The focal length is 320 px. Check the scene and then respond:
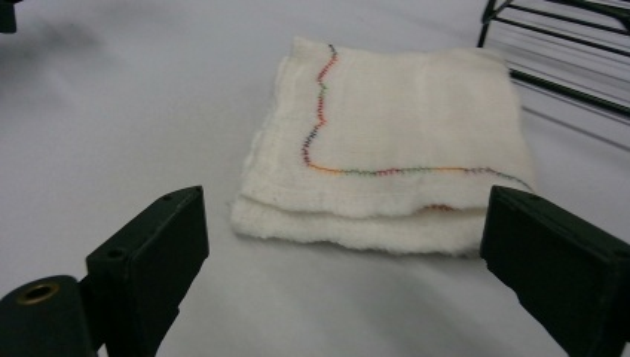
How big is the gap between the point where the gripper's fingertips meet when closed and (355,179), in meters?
0.049

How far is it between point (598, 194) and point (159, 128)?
25.8 centimetres

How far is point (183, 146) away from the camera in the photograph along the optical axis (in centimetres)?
21.1

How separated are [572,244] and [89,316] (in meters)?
0.096

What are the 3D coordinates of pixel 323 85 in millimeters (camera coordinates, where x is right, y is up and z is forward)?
(6, 58, 203)

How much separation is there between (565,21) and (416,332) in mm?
254

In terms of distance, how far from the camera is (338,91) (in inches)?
7.76

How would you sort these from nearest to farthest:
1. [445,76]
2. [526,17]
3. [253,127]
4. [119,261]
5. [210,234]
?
[119,261]
[210,234]
[445,76]
[253,127]
[526,17]

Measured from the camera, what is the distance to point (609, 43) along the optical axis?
0.716ft

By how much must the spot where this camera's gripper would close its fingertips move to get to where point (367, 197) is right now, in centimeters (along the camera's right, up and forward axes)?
(1.7, -0.2, 4.2)

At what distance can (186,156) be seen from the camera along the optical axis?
0.204 meters

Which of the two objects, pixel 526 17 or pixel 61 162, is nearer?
pixel 61 162

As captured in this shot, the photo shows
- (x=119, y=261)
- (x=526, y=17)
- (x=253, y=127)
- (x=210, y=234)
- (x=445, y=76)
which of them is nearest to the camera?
(x=119, y=261)

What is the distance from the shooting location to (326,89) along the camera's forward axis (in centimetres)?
20.0

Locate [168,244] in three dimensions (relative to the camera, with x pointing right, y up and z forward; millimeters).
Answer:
(-33, -15, 73)

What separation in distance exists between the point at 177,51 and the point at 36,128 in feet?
0.406

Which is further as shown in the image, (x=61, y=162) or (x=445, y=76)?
(x=61, y=162)

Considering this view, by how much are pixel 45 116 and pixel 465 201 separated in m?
0.303

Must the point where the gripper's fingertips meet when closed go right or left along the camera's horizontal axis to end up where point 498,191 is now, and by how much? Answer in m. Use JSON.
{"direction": "right", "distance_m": 0.041}

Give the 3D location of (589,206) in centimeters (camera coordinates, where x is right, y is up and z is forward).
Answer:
(13.1, -1.3, 15.2)

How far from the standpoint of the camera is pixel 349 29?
0.270m

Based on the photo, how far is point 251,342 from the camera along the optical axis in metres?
0.135

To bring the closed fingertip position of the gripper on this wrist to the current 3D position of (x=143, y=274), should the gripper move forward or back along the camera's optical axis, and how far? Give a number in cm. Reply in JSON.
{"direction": "back", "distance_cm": 4.8}

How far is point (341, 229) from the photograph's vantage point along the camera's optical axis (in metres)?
0.151

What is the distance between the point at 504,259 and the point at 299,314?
87 mm

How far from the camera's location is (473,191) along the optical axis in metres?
0.145

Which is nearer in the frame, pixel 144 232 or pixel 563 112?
pixel 144 232
